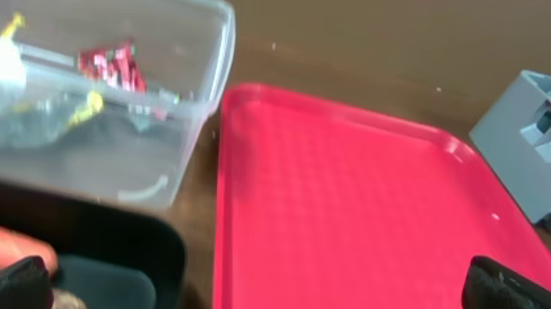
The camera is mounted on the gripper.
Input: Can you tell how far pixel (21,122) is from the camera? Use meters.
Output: about 0.283 m
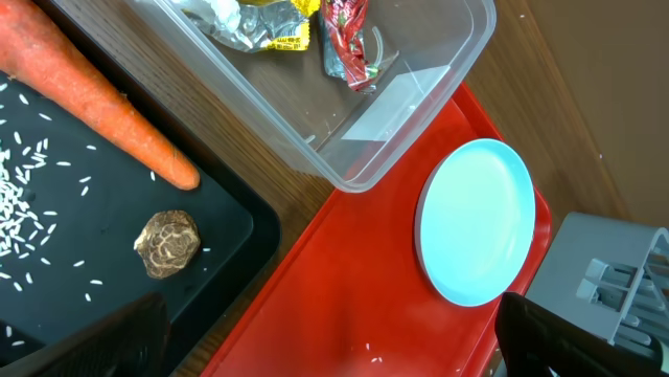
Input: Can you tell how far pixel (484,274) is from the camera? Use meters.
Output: about 0.406 m
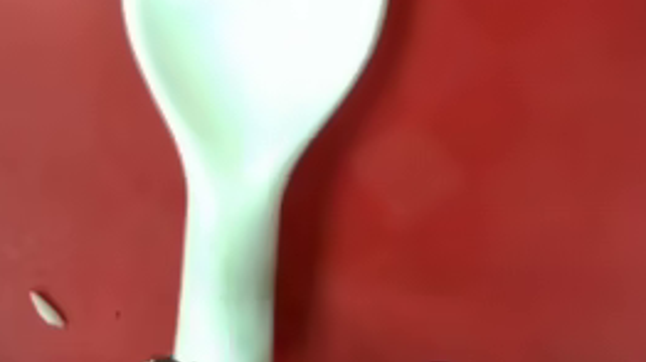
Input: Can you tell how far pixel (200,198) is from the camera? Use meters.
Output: about 0.111 m
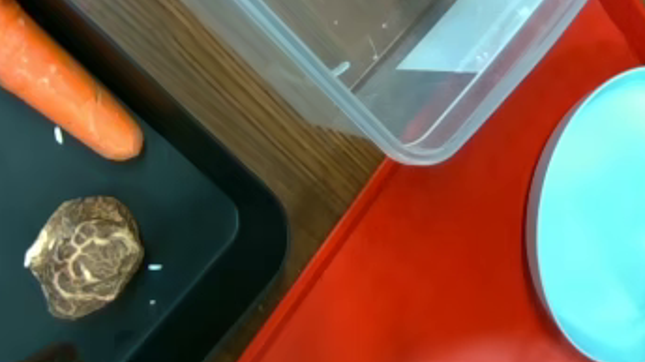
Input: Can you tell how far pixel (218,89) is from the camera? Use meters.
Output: about 0.271 m
